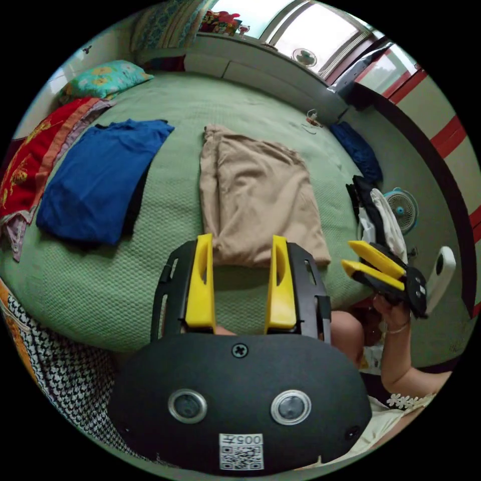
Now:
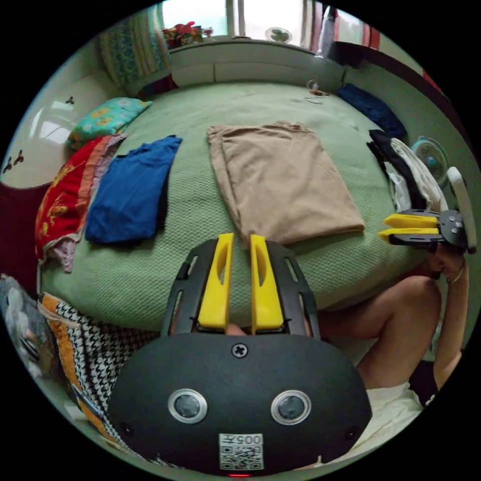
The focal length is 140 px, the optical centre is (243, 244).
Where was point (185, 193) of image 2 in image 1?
[164, 196]
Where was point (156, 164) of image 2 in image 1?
[137, 149]
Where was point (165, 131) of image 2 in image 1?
[157, 112]
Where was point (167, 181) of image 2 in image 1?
[146, 174]
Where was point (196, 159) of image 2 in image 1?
[184, 157]
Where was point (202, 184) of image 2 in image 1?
[185, 190]
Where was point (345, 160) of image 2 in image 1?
[326, 198]
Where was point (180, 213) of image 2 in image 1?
[154, 220]
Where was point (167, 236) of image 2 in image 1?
[133, 246]
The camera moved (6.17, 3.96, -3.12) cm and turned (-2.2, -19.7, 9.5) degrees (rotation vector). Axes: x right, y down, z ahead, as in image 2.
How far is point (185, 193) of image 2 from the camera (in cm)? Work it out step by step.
In image 1: (164, 196)
Lens distortion: too large to triangulate
Depth ~ 32.2 cm
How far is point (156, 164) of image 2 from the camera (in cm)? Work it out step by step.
In image 1: (137, 149)
Lens distortion: too large to triangulate
Depth ~ 32.4 cm
